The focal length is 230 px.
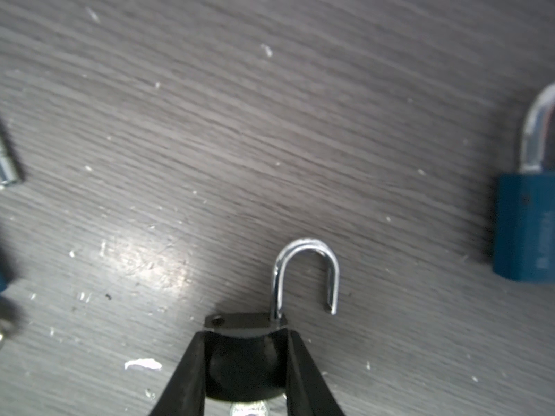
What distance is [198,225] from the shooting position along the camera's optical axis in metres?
0.088

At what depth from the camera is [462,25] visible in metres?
0.088

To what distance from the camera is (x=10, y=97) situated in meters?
0.073

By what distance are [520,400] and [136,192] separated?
0.179 meters

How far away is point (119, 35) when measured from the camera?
2.95 inches

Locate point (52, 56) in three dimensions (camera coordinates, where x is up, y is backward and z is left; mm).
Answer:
(51, -73, 80)

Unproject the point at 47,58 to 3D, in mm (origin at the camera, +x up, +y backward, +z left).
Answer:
(50, -73, 82)

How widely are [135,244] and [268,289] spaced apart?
5.6 cm

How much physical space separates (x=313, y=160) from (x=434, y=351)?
0.296 ft

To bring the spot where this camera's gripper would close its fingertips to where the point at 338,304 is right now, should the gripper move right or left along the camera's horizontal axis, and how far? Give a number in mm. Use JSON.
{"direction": "right", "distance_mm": 38}

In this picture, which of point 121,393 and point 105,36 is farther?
point 121,393

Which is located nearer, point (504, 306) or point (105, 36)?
point (105, 36)

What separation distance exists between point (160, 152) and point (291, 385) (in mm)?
89

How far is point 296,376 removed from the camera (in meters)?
0.071

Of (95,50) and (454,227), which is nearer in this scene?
(95,50)

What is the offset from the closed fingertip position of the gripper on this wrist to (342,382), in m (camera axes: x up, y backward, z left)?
(-0.019, -0.012, -0.042)

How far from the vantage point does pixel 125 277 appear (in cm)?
8.7

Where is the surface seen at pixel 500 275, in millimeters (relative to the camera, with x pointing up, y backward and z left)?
(-23, -95, -78)

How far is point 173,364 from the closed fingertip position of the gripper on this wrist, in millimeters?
34

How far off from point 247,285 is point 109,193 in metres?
0.064

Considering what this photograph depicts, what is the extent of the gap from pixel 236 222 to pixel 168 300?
0.138ft

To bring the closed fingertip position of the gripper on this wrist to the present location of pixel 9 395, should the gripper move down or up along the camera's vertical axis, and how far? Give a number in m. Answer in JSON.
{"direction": "down", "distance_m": 0.029}

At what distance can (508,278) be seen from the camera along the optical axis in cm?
9.3

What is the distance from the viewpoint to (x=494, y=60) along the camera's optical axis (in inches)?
3.58

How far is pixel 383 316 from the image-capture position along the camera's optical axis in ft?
0.332
